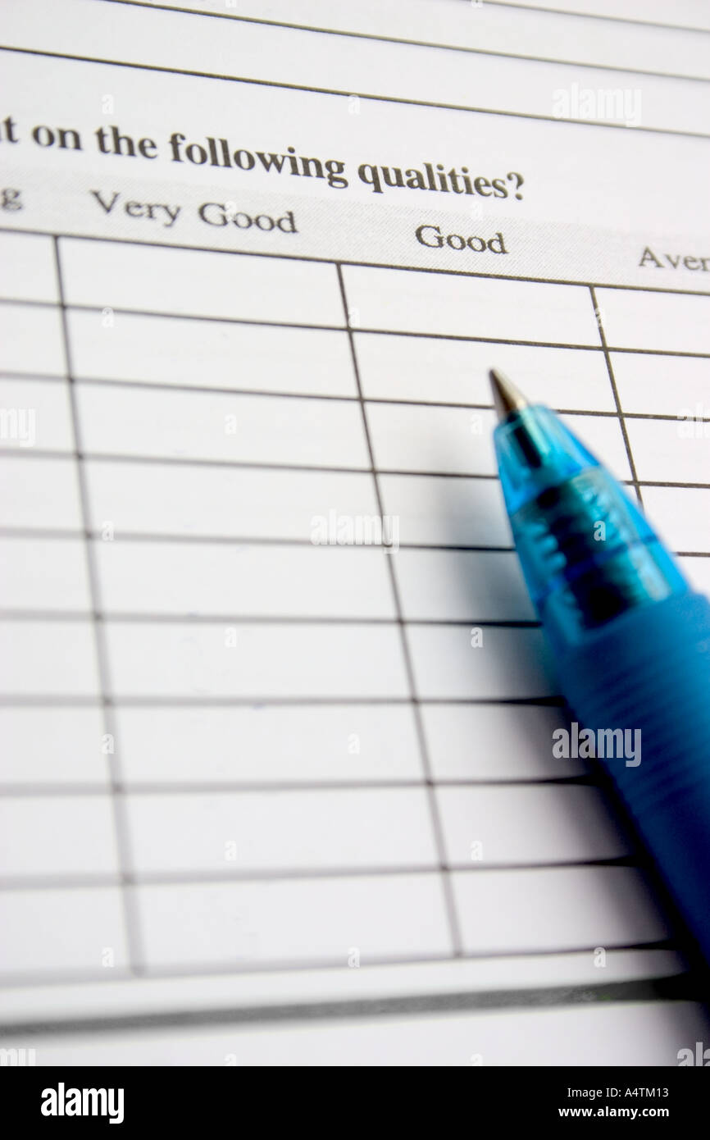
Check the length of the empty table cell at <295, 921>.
roughly 2.5 cm
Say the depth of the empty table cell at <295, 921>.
roughly 12.9 cm
